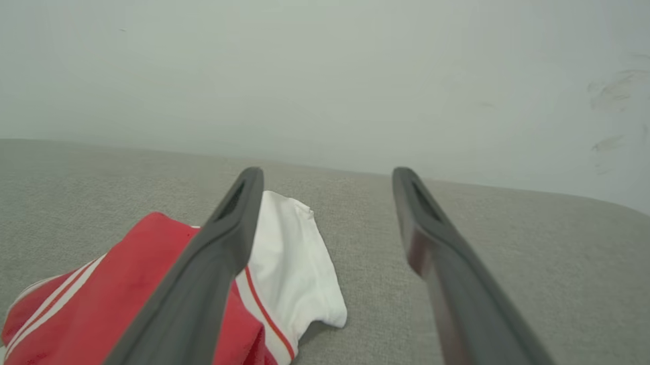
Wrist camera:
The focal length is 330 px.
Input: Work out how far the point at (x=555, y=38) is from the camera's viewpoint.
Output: Close to 18.4 inches.
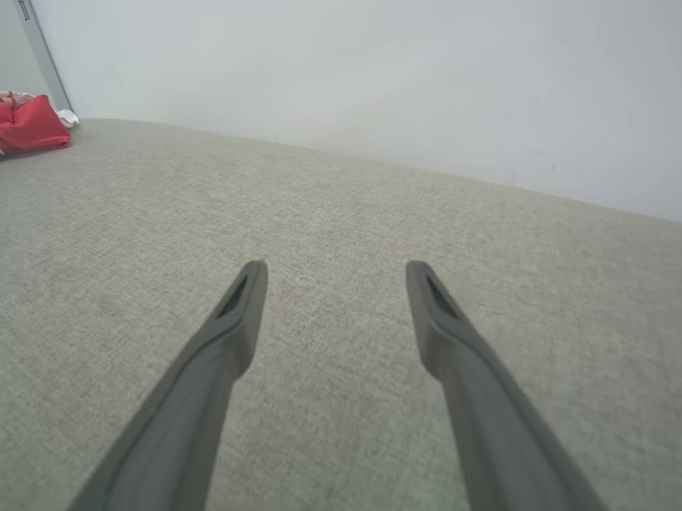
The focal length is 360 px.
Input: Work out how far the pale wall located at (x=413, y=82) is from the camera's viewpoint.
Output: Close to 16.9 inches.
